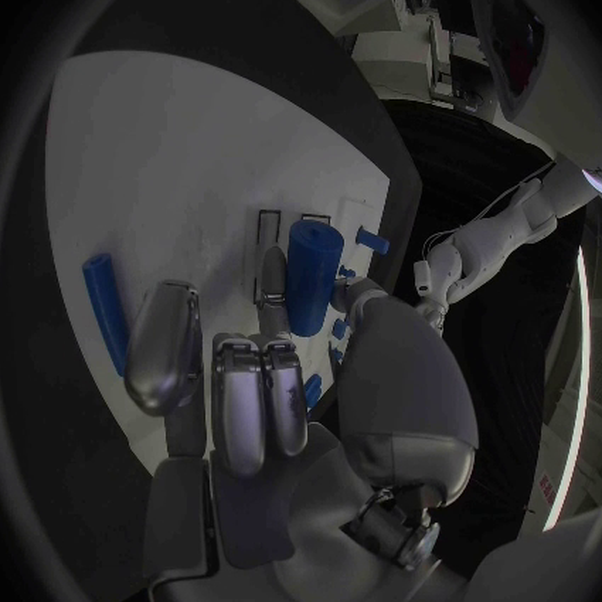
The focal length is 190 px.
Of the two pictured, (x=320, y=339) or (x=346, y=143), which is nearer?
(x=346, y=143)

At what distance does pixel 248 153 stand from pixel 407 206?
485 mm

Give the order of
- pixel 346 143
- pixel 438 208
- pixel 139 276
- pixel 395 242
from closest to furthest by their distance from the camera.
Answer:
pixel 139 276 < pixel 346 143 < pixel 395 242 < pixel 438 208

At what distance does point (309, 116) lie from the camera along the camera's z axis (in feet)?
0.415

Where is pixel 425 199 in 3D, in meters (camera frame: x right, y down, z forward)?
(0.799, -0.541, 1.020)

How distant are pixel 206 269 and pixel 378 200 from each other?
0.895 ft

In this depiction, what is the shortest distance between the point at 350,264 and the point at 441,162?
48.80 inches

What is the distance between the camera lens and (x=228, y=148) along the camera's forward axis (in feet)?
0.306

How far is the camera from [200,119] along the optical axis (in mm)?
75

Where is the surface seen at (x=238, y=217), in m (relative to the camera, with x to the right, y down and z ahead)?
(-0.040, -0.043, 0.116)

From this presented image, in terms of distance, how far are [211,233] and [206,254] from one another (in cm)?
1.1

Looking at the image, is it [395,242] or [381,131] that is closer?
[381,131]

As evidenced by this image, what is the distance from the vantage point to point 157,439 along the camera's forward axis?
0.102 m

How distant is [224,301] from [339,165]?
15.0cm

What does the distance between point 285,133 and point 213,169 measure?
0.190 ft

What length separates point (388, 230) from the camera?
37.5 cm

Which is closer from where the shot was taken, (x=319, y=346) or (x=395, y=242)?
(x=319, y=346)

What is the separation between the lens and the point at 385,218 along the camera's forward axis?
0.339 meters

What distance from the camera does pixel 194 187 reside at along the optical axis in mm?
88

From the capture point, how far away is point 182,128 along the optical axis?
7.0 centimetres

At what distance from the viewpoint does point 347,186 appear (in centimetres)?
19.8

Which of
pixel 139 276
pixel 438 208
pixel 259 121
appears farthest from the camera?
pixel 438 208

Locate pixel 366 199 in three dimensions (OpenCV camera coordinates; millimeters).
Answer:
(89, -114, 242)
